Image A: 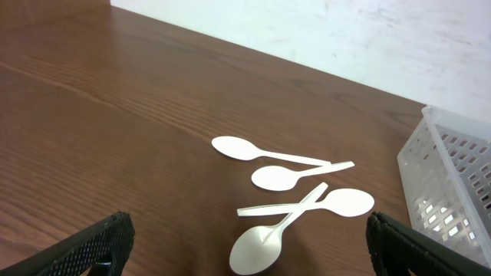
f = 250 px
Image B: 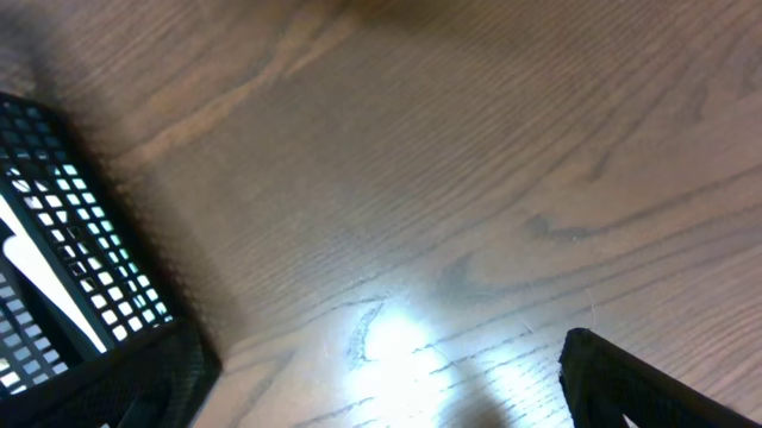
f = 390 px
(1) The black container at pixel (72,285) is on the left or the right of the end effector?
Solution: Left
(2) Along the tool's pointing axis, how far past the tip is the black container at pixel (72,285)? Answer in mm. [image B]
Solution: 117 mm
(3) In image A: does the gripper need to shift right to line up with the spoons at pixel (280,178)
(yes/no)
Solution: Yes
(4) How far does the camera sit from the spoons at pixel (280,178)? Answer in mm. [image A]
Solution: 301 mm
